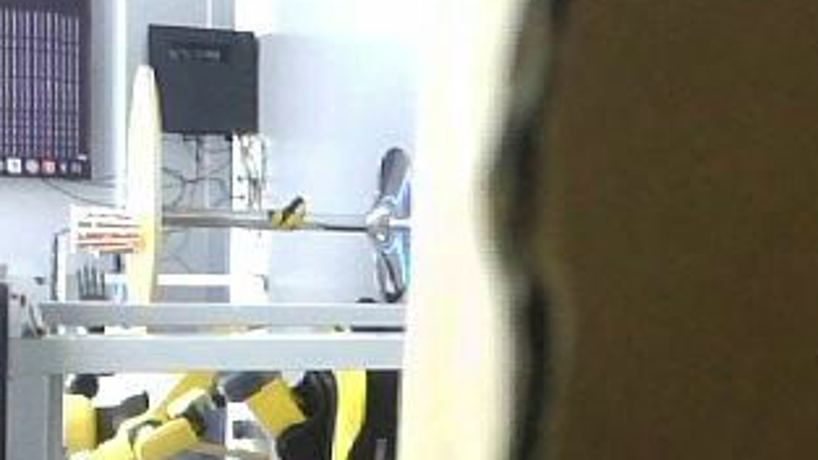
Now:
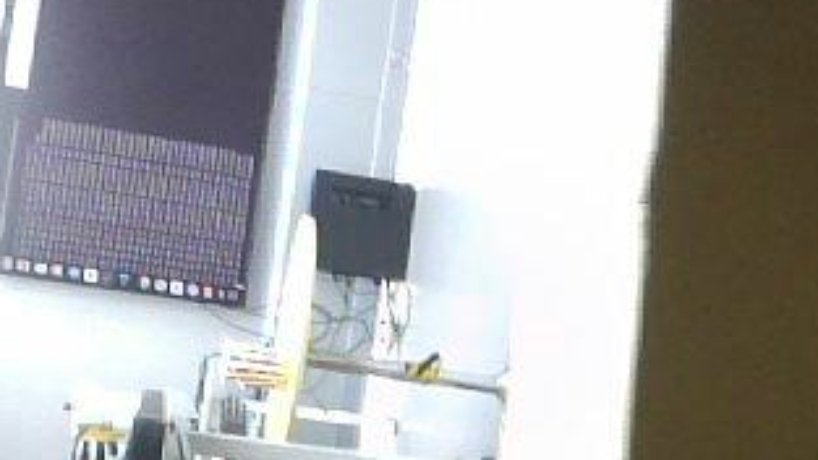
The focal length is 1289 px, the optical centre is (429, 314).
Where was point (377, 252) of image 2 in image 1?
[225, 105]
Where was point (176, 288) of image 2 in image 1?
[13, 166]
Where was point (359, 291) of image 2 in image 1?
[211, 149]
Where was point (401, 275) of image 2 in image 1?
[253, 128]
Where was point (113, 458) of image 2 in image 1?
out of view
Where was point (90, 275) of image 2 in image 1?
out of view
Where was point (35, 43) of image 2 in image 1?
out of view
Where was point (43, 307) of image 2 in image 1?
out of view
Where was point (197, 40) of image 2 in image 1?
out of view
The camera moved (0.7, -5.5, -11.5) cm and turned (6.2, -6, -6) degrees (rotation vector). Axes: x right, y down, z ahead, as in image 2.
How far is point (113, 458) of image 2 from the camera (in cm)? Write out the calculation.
Same point in image 1: out of view, so can't triangulate
Estimated depth ≈ 251.5 cm
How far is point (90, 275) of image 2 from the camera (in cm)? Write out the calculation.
Same point in image 1: out of view, so can't triangulate
Estimated depth ≈ 554.4 cm
